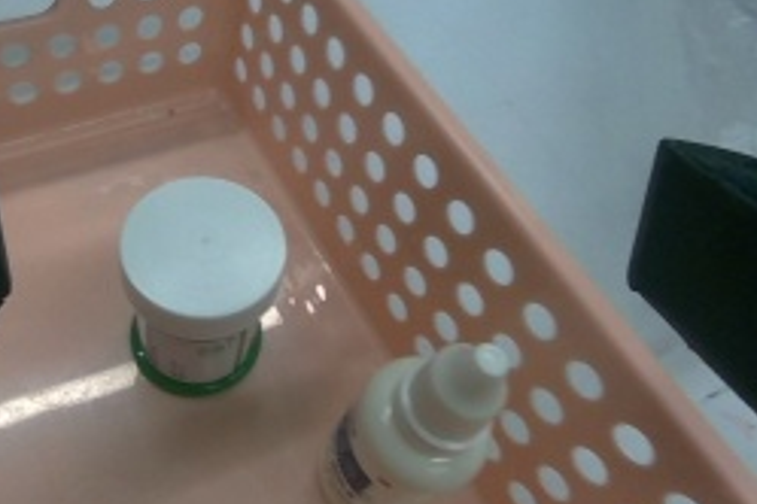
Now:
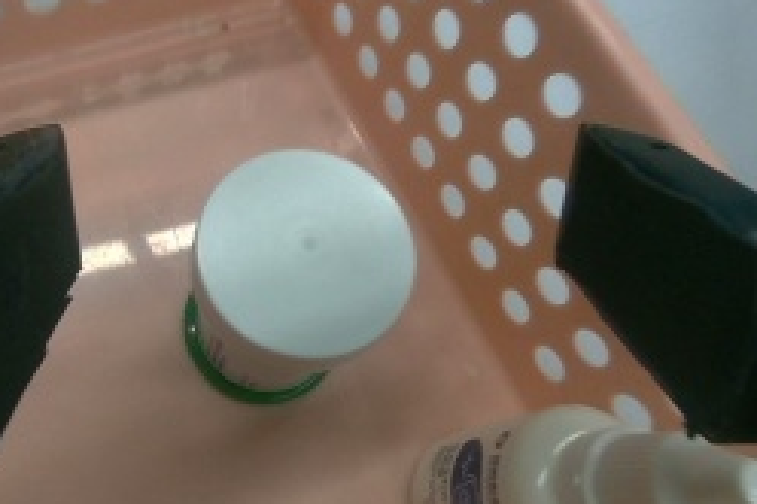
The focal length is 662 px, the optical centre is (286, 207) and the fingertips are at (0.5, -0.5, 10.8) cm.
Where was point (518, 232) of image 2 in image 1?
[387, 242]
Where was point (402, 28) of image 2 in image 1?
[296, 98]
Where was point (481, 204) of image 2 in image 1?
[363, 226]
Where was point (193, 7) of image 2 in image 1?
[144, 96]
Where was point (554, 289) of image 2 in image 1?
[416, 284]
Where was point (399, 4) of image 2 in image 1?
[292, 80]
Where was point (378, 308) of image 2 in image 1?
[255, 281]
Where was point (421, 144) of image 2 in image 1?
[319, 185]
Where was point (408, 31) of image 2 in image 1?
[300, 99]
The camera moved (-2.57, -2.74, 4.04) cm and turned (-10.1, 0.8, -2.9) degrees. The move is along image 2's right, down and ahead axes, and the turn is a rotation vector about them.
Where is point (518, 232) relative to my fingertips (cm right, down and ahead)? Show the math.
In image 1: (387, 242)
Lens distortion: small
Corrected for the turn = (387, 242) rotated by (10.1, -0.8, 2.9) degrees = (379, 130)
Parallax in x = 379 - 518 = -139 px
Pixels from centre = 379 - 286 = 93 px
Depth = (focal length × move right - pixels from centre × move ahead) / parallax = (662 × (-2.57) - 93 × 4.04) / (-139) = (-1701.34 - 375.72) / (-139) = -2077.06 / (-139) = 14.9 cm
Right of the camera = (x - centre x) × depth / focal length = (518 - 286) × 14.9 / 662 = 5.2 cm
Down from the camera = (y - centre y) × depth / focal length = (232 - 207) × 14.9 / 662 = 0.6 cm
Offset = (right, down, depth) - fingertips = (5.2, 0.6, 14.9) - (0.5, -0.5, 10.8) = (4.7, 1.1, 4.1) cm
Would closing now pinch that exact spot? no
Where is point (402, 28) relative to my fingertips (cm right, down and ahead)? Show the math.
In image 1: (296, 98)
Lens distortion: small
Corrected for the turn = (296, 98) rotated by (10.1, -0.8, 2.9) degrees = (296, -26)
Parallax in x = 296 - 402 = -106 px
Pixels from centre = 296 - 286 = 10 px
Depth = (focal length × move right - pixels from centre × move ahead) / parallax = (662 × (-2.57) - 10 × 4.04) / (-106) = (-1701.34 - 40.4) / (-106) = -1741.74 / (-106) = 16.4 cm
Right of the camera = (x - centre x) × depth / focal length = (402 - 286) × 16.4 / 662 = 2.9 cm
Down from the camera = (y - centre y) × depth / focal length = (28 - 207) × 16.4 / 662 = -4.4 cm
Offset = (right, down, depth) - fingertips = (2.9, -4.4, 16.4) - (0.5, -0.5, 10.8) = (2.4, -3.9, 5.6) cm
Would closing now pinch that exact spot? no
